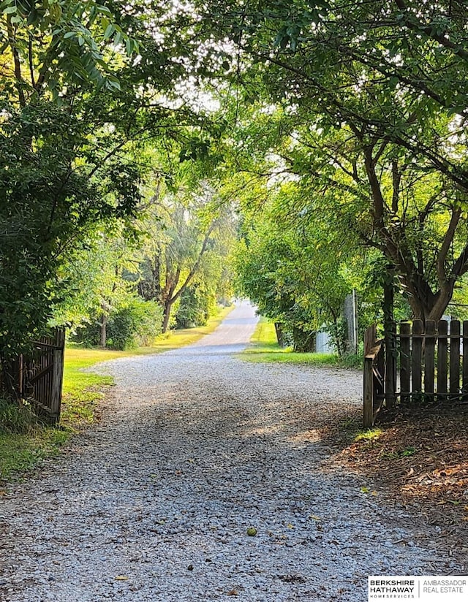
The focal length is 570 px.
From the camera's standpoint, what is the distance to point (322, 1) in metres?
3.94

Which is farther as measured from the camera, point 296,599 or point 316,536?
point 316,536

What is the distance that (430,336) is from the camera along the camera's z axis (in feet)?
26.9

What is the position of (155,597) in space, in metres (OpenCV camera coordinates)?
(-0.45, 1.70, 3.24)

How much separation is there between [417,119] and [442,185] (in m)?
2.75

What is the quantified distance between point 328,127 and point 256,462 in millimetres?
3925

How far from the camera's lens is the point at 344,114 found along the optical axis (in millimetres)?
6566

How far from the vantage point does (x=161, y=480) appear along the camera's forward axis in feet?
19.1

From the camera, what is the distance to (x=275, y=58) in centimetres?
636

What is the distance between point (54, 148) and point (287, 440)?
4.85 m

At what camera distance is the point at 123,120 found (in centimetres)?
760

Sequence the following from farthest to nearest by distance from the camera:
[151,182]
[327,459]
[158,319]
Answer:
[158,319] → [151,182] → [327,459]

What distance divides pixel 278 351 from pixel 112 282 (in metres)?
8.87

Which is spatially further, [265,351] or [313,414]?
[265,351]

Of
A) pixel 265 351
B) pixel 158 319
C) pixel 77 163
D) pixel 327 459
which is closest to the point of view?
pixel 327 459

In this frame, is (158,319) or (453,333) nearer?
(453,333)

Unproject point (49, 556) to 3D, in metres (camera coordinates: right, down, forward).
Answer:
(-1.27, 1.76, 3.89)

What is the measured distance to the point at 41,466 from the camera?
249 inches

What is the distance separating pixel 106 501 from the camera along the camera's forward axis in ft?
16.8

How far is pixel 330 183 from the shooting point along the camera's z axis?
8891 millimetres

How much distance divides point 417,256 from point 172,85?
4.73 meters

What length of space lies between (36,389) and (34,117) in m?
3.85

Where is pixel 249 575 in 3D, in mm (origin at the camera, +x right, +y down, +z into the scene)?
(98, 1706, 3520)
